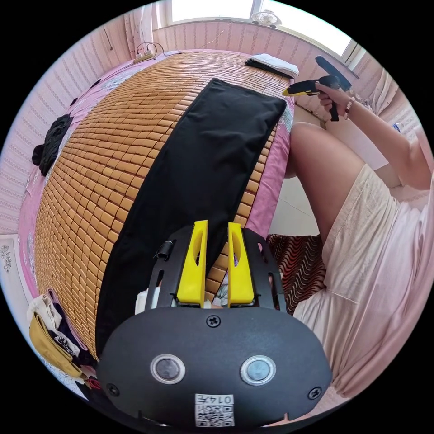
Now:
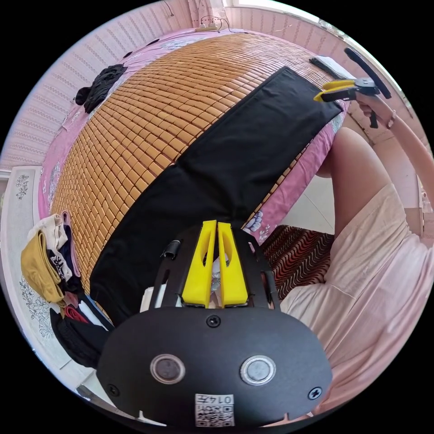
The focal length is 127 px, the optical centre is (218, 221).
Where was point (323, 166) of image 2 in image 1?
[287, 172]
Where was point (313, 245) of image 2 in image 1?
[302, 252]
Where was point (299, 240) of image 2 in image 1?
[286, 249]
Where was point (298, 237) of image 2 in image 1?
[284, 246]
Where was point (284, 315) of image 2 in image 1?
on the gripper
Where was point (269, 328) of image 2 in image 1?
on the gripper
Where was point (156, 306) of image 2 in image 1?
on the gripper
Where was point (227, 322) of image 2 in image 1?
on the gripper
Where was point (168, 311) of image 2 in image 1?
on the gripper
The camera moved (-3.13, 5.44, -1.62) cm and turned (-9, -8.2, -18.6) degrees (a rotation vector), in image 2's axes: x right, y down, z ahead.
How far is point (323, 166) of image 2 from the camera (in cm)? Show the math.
In image 1: (287, 172)
Lens distortion: too large to triangulate
Estimated depth ≈ 34.4 cm
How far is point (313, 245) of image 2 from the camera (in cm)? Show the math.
In image 1: (302, 252)
Lens distortion: too large to triangulate
Estimated depth ≈ 33.0 cm
